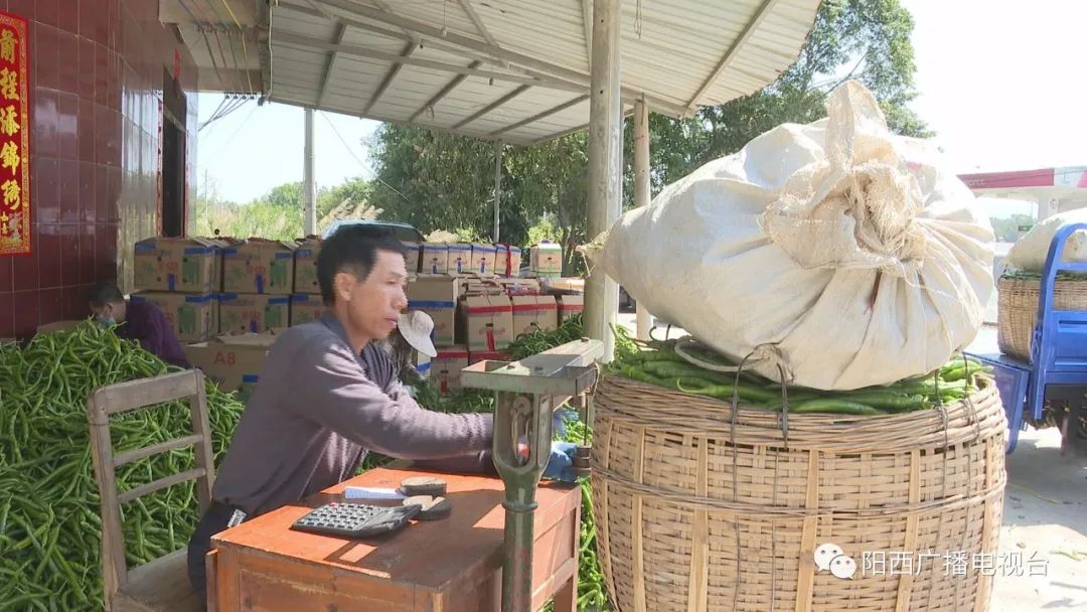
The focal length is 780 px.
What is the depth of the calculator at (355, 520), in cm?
180.1
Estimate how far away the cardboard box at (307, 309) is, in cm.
678.9
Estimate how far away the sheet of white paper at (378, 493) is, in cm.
201.8
